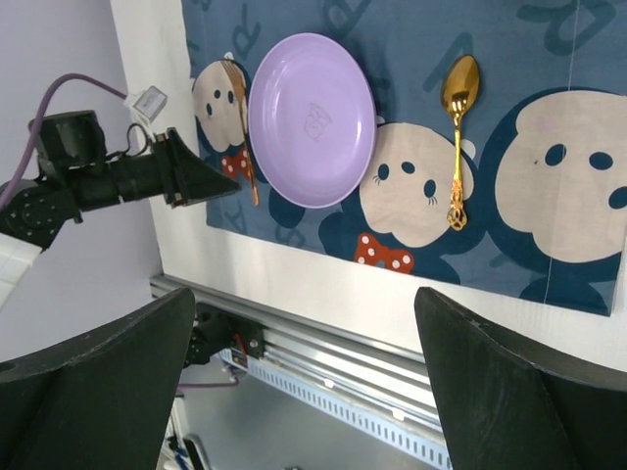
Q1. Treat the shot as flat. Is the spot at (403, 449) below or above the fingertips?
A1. The spot at (403, 449) appears below the fingertips in the shot.

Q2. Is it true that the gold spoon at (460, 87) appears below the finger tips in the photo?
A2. No.

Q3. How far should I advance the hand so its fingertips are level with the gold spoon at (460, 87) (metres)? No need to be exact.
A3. About 0.25 m.

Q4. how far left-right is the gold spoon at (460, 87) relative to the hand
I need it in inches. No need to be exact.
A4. 5 in to the right, approximately.

